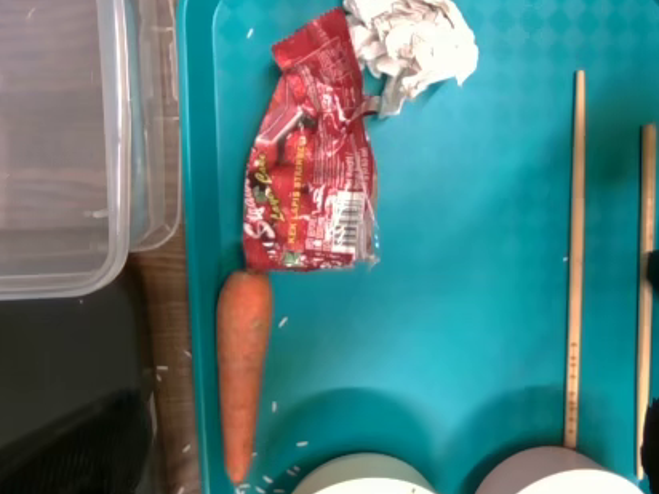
nearest to the jaws — the chopstick @ x=647, y=232 or the snack wrapper @ x=309, y=181?
snack wrapper
Could you estimate how far the tray @ x=416, y=363 is from the fingertips of the gripper in cm?
23.4
gap between jaw tips and the carrot @ x=245, y=296 in cm?
20.0
